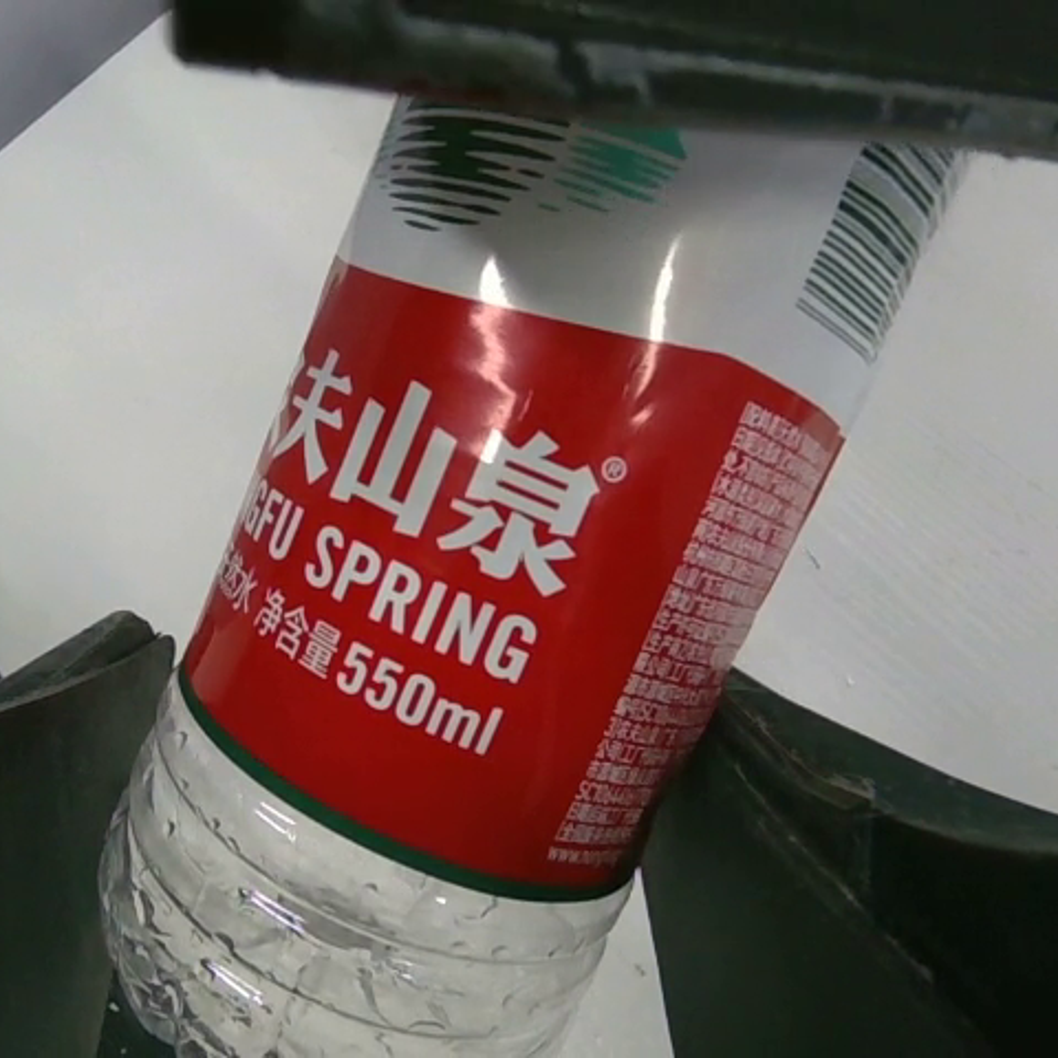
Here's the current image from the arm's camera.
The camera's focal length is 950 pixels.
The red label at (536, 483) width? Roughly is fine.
5 cm
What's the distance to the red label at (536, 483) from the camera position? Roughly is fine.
8 cm
